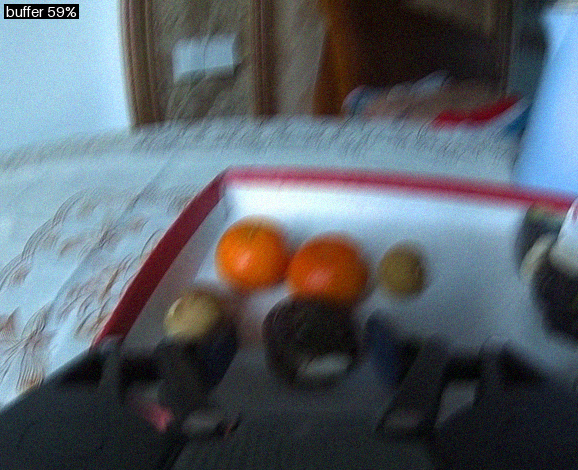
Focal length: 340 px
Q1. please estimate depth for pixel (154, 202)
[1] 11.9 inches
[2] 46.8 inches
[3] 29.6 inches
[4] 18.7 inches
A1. [1]

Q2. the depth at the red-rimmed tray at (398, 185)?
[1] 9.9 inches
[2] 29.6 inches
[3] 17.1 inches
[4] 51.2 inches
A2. [1]

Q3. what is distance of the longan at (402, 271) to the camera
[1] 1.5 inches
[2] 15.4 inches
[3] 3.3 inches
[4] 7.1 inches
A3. [4]

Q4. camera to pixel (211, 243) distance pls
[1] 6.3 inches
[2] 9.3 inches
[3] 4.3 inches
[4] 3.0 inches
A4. [2]

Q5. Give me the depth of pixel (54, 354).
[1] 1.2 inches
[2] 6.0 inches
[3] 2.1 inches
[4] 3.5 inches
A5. [2]

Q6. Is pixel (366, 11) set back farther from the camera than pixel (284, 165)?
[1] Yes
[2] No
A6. [1]

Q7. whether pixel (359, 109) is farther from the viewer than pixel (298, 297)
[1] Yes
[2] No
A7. [1]

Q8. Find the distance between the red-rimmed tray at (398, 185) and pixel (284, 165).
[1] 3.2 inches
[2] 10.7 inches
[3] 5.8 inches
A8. [3]

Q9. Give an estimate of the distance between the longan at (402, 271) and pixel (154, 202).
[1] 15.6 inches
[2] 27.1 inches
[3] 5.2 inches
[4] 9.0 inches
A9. [4]

